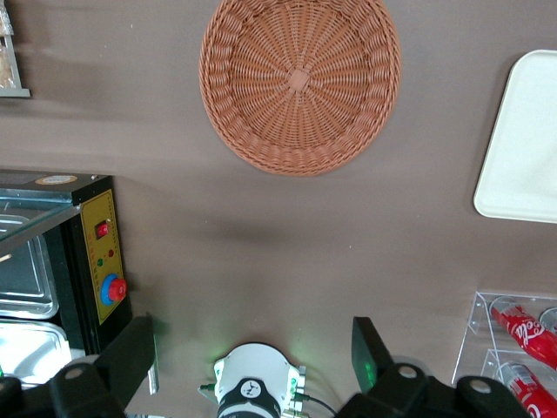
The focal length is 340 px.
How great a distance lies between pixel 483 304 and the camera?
0.653 m

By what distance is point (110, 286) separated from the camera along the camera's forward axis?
2.030 feet

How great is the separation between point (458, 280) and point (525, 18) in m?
0.440

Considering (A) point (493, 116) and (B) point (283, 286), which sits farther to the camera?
(B) point (283, 286)

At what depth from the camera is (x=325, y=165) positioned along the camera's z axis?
1.766 ft

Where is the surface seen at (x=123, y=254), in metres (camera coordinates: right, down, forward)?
(-0.317, 0.083, 0.676)

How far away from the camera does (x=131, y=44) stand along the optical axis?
21.45 inches

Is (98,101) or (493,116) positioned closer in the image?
(493,116)

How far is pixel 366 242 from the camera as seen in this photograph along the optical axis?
2.066 ft

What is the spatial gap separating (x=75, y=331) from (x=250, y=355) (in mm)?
323

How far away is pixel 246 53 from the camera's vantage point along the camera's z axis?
52.9 centimetres

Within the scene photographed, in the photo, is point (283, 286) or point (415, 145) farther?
point (283, 286)

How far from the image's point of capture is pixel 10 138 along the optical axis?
61.2 centimetres

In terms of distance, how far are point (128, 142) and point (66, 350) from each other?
0.399 m

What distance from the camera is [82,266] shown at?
0.553 metres

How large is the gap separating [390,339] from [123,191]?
60.8 centimetres

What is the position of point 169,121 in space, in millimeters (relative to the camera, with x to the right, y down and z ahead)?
(-193, -159, 582)

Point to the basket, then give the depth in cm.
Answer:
(300,83), 53.8 cm
